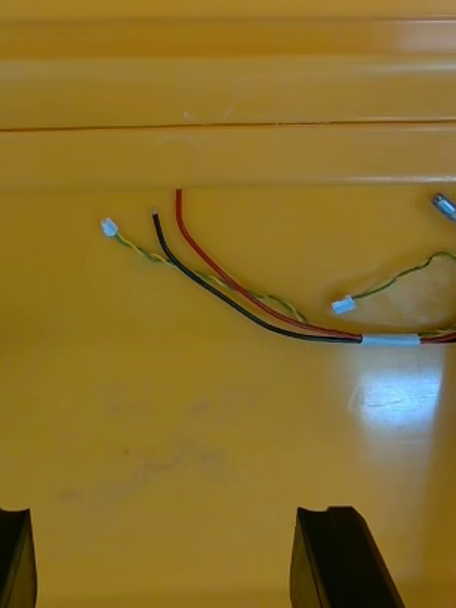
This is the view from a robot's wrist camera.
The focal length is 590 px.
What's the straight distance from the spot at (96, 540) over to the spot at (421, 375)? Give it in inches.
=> 6.4 inches
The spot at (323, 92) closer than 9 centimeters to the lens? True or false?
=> false
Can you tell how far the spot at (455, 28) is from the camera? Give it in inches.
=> 7.1 inches
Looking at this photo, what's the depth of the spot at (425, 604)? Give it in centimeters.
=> 32.8 centimeters
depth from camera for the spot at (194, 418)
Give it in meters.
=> 0.250 meters
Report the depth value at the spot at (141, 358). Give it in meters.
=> 0.233 meters
